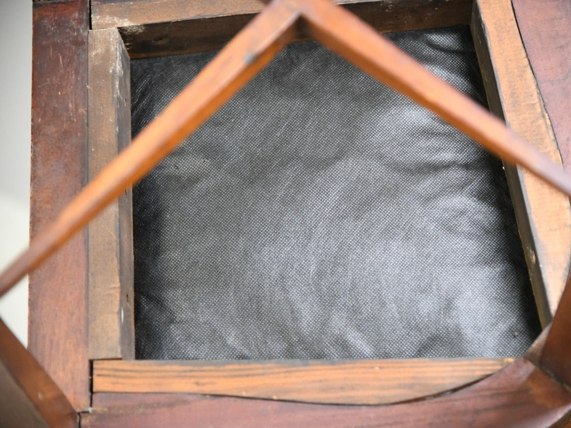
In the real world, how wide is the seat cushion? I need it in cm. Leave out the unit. 33.0
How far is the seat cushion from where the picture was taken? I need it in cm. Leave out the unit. 79.9
